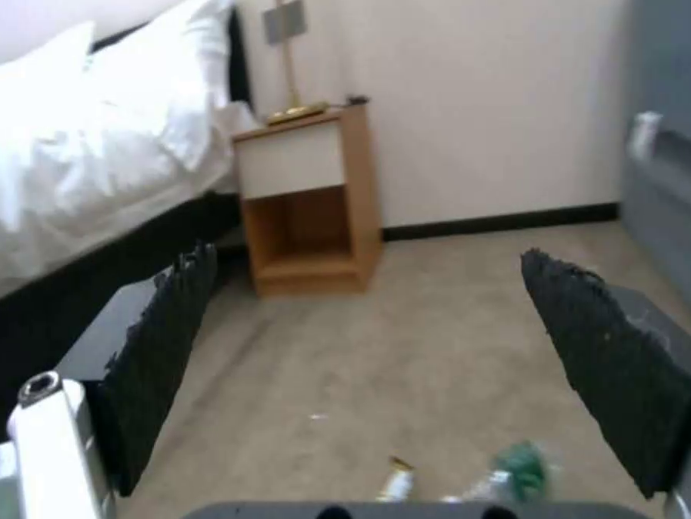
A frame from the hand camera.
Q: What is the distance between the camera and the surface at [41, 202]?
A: 69.9 cm
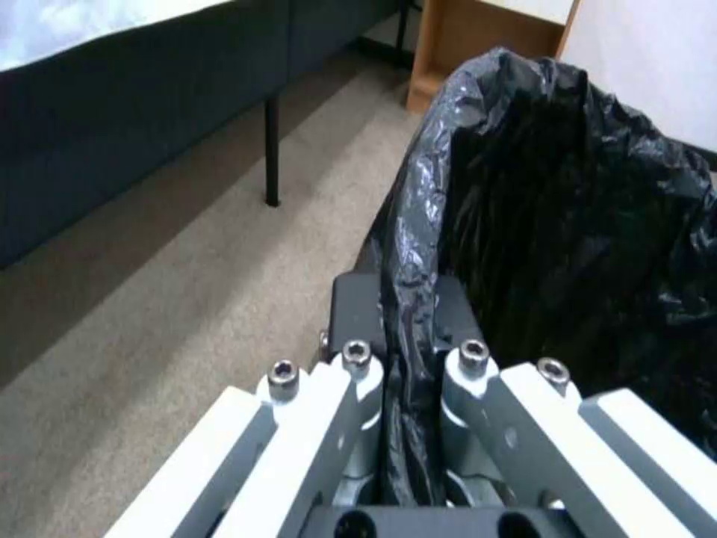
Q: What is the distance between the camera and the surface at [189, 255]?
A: 61.7 cm
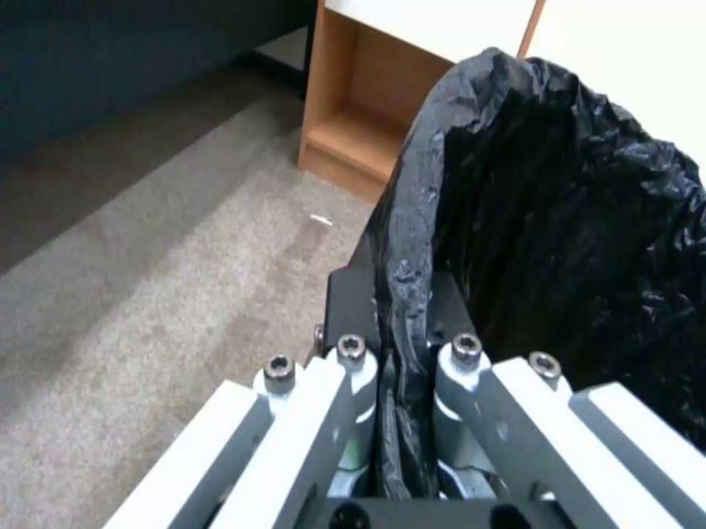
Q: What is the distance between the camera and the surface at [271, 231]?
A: 68.1 cm
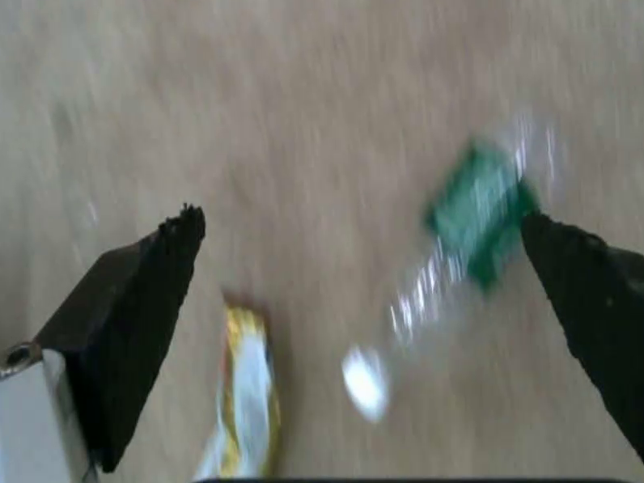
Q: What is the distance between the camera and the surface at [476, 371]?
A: 28.2 cm
